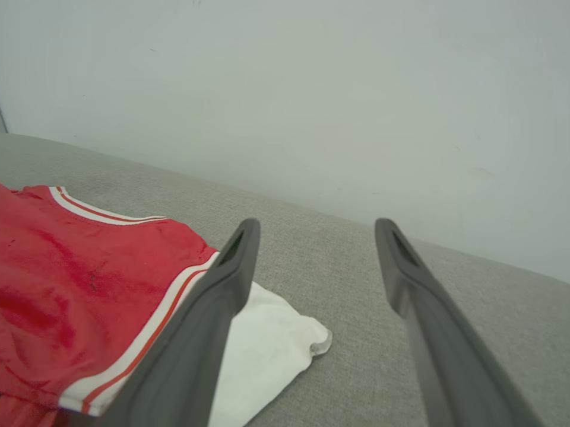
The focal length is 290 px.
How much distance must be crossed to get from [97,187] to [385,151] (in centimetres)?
44.1

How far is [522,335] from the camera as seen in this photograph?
24.1 centimetres

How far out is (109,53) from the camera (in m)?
0.624

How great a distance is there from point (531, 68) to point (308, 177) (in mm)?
397

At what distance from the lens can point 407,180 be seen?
1.674ft

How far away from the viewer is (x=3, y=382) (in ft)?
0.462

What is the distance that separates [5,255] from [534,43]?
0.646 metres

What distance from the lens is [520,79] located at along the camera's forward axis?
1.261ft

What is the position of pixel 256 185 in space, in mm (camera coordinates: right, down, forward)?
(-61, -61, 629)

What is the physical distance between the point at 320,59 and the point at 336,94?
6.3cm

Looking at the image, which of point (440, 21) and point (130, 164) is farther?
point (130, 164)

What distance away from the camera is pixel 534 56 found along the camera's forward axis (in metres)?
0.366

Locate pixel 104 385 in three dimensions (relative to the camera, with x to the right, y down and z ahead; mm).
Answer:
(-100, 96, 166)

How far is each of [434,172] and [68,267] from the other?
51.3cm

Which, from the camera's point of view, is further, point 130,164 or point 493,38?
point 130,164

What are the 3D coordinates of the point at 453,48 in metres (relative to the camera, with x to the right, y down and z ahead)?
(0.251, -0.249, 0.401)

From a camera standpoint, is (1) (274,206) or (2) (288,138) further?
(2) (288,138)

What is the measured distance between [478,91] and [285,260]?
0.398 meters

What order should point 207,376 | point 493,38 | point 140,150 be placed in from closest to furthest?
point 207,376
point 493,38
point 140,150

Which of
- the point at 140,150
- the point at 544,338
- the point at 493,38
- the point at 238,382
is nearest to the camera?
the point at 238,382

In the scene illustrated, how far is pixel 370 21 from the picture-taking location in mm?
427

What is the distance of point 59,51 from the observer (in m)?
0.672

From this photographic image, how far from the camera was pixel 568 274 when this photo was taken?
0.470 meters
